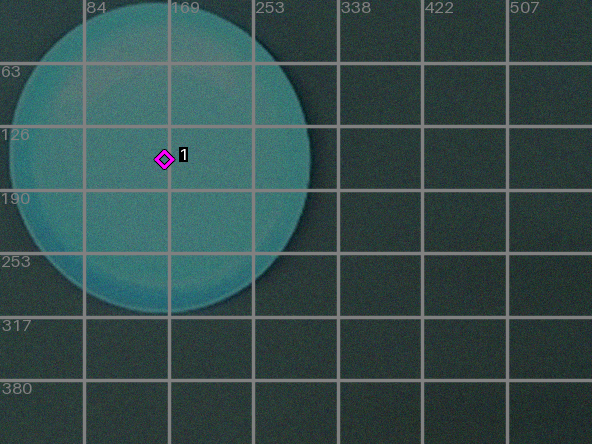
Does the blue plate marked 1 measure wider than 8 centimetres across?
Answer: Yes.
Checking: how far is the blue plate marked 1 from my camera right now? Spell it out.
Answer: Fifty-eight centimetres.
